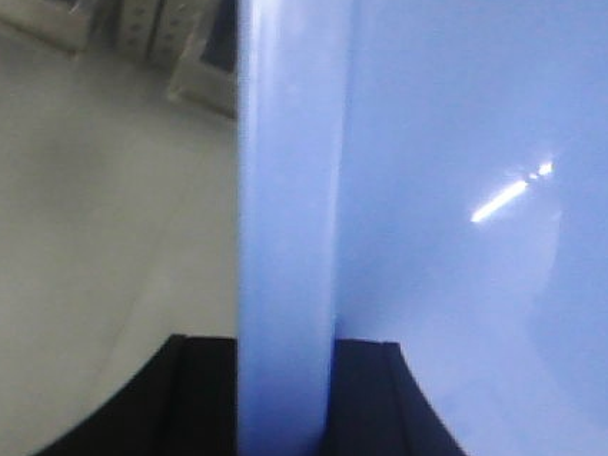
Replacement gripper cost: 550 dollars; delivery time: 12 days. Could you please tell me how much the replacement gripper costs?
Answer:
The replacement gripper costs 550 dollars.
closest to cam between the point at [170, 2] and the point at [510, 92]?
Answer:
point at [510, 92]
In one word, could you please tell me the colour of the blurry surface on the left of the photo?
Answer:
Grey
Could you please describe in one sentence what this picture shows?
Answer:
A close-up, blurry view of a large, shiny light-blue object with a raised rim, with a plain background on the left and dark gripper parts at the bottom.
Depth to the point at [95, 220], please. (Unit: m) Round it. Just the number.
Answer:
1.08
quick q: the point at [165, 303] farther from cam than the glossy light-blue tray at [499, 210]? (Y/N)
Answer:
Y.
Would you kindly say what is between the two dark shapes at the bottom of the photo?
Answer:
The light-blue rim
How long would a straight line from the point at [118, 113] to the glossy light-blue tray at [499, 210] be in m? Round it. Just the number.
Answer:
0.99
